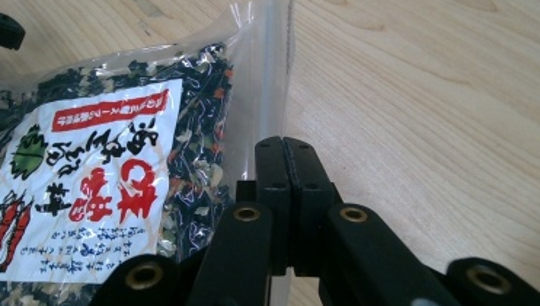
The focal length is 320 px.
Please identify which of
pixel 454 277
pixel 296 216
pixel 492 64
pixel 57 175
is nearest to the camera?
pixel 454 277

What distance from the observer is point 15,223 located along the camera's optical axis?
0.535 ft

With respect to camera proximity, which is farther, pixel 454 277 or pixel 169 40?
pixel 169 40

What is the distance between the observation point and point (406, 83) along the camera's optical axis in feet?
0.668

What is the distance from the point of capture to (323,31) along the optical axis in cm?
22.0

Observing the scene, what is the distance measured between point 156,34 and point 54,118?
92 millimetres

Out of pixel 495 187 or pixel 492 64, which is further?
pixel 492 64

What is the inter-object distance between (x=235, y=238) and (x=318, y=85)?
158 mm

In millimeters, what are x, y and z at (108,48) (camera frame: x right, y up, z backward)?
(-118, 76, -223)

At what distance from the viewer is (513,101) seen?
0.646ft

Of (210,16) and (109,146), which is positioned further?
(210,16)

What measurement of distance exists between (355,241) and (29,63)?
0.263 m

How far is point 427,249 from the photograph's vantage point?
169mm

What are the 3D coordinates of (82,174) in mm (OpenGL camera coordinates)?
(-103, -12, -168)

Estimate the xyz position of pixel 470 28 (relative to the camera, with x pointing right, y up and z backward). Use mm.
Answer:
(133, 83, -216)

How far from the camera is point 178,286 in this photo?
5.7cm

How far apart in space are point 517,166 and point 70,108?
25.9 cm

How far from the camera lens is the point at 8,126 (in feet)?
0.564

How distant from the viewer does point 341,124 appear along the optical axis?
195 millimetres

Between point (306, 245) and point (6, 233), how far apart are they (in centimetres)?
17.2

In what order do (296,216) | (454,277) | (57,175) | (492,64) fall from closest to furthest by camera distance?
(454,277), (296,216), (57,175), (492,64)

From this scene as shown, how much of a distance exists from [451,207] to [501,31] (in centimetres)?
12.8

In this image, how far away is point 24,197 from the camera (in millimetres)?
167
